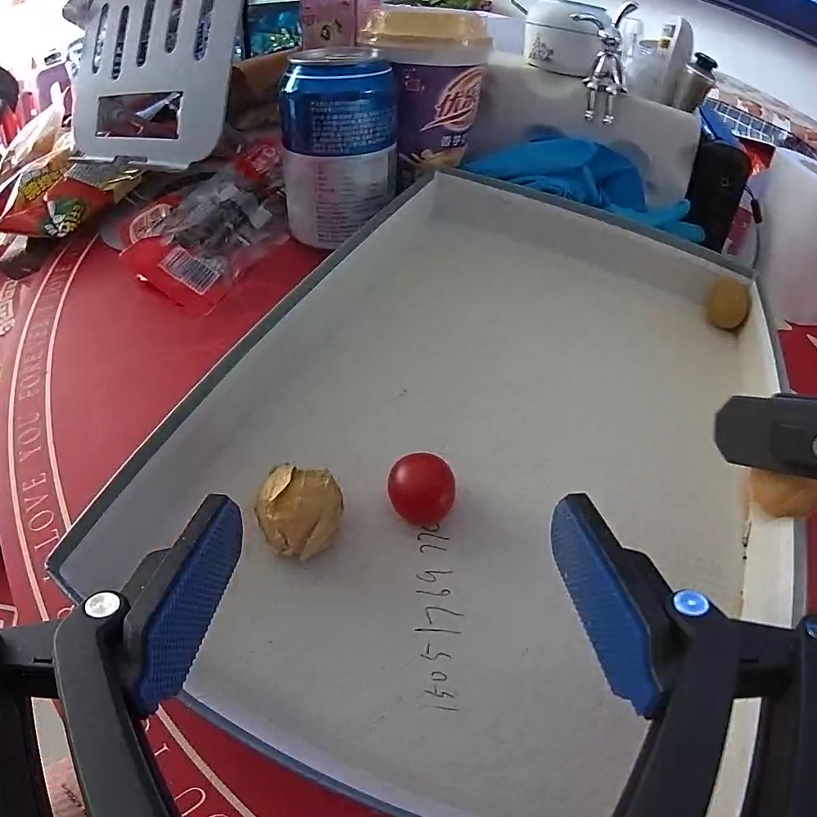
Q: In a top-to-bottom list of what's in the photo, would the red cherry tomato seen at column 418, row 483 be placed ahead of the paper roll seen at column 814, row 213?
A: No.
Q: From the camera, which is not to the right of the other, the paper roll or the red cherry tomato seen at column 418, row 483?
A: The red cherry tomato.
